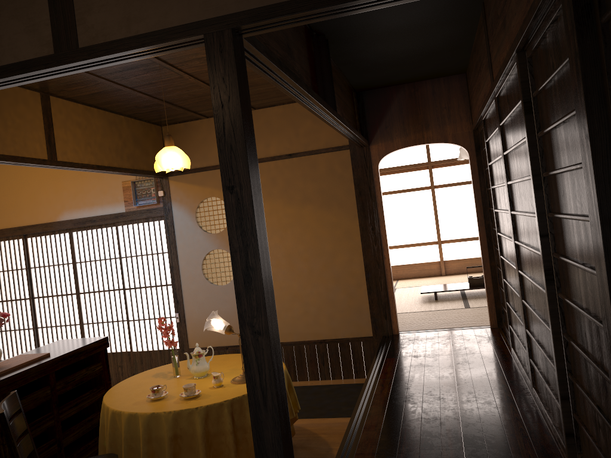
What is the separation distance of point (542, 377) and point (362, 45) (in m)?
2.60

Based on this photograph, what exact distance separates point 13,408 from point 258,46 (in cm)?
254

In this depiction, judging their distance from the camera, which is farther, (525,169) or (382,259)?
(382,259)

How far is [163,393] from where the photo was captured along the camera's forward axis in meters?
3.58

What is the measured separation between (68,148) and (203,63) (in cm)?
145

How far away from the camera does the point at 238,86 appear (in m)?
1.80

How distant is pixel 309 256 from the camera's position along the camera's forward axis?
5758 mm

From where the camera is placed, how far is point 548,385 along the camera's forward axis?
2.91 meters

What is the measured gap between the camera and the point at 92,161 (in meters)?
4.81

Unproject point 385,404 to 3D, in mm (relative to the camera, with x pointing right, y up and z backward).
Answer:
(547, -1302, -3606)

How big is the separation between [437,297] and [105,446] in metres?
5.01

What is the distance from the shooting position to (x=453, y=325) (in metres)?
5.65

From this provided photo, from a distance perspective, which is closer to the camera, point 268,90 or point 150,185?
point 268,90

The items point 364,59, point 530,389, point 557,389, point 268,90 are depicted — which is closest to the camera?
point 557,389

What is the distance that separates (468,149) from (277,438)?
13.8 feet

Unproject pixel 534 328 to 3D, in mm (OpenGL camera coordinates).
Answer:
(1372, -686, -3164)

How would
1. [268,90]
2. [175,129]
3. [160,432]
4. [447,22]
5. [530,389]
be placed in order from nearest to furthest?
[160,432]
[530,389]
[447,22]
[268,90]
[175,129]

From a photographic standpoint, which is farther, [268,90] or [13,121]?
[268,90]

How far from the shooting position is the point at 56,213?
6.51m

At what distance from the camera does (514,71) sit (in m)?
2.77

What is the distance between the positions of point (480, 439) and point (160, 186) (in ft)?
14.7

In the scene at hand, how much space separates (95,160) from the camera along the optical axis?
15.9 feet

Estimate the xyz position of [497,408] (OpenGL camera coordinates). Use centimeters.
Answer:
(121, -122, -331)
